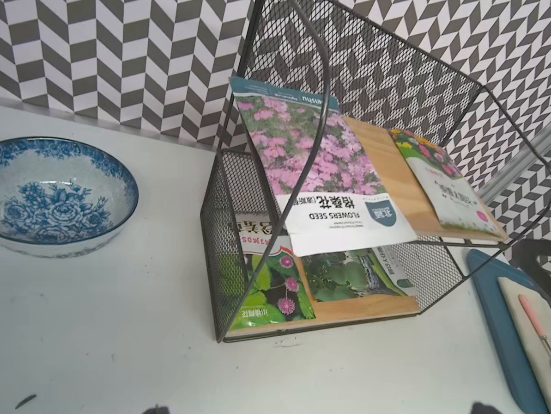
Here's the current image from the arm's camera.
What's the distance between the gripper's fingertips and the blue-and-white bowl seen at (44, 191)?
32.5 cm
